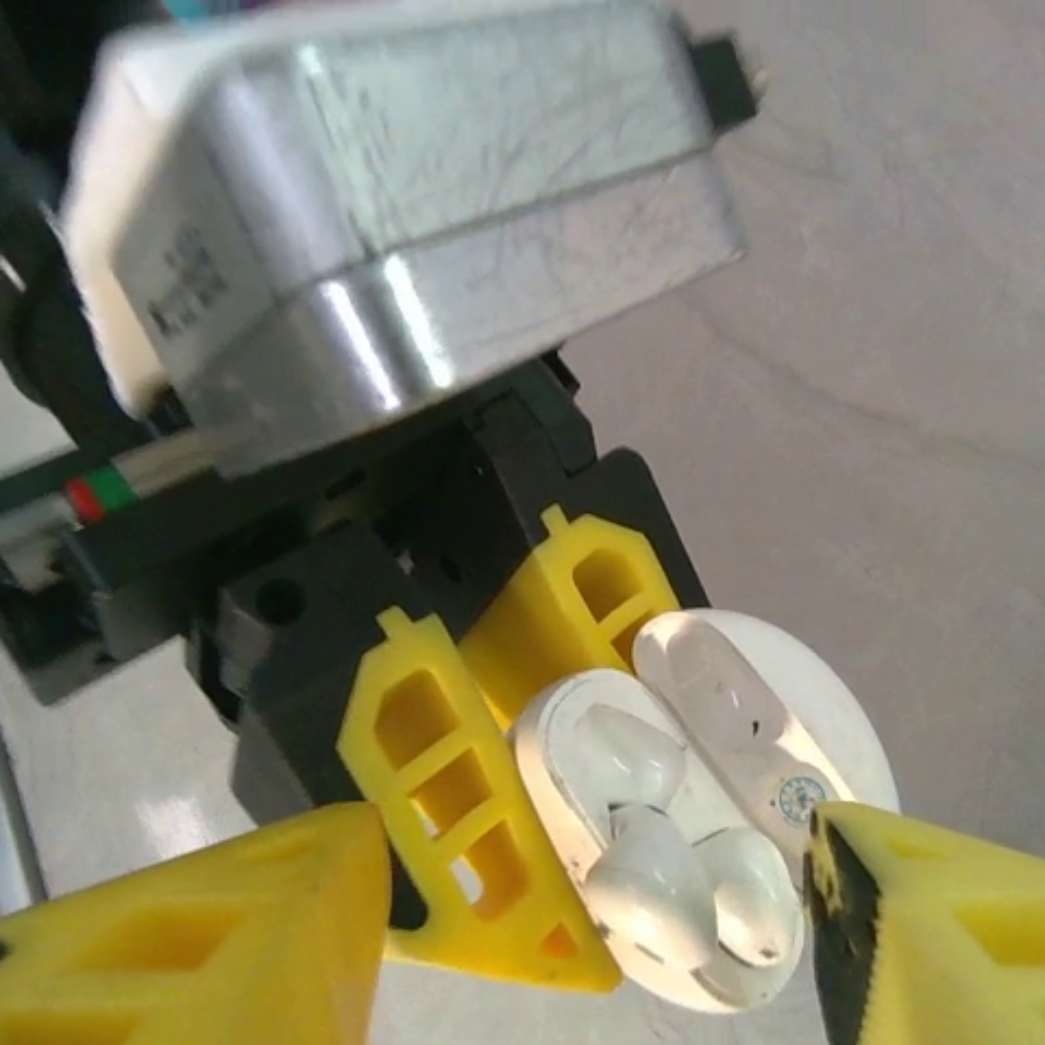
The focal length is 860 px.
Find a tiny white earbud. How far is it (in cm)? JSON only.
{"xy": [647, 891], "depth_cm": 10.2}
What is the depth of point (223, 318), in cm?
6.1
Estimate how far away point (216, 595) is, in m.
0.113
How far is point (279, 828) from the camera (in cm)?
8.3
